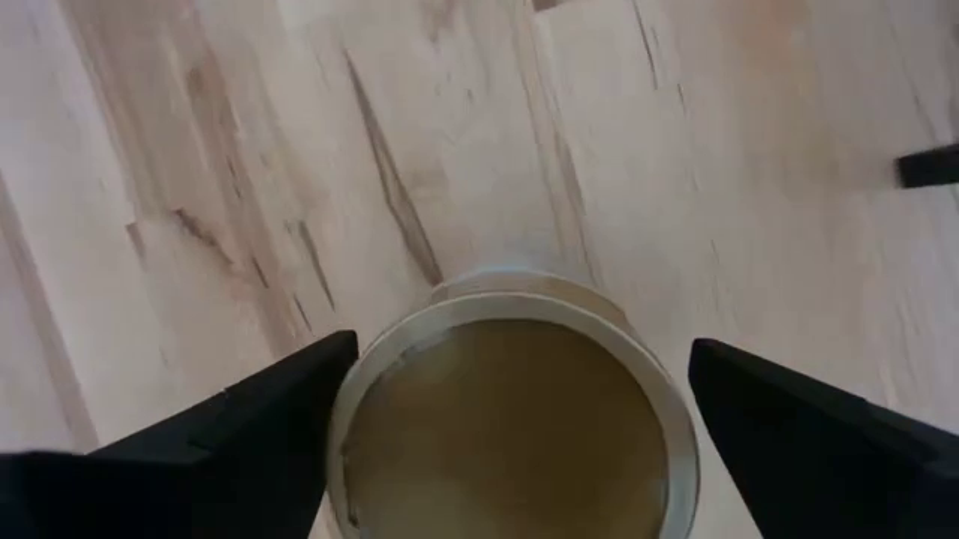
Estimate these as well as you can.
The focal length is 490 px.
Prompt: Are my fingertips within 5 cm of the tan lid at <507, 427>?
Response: Yes.

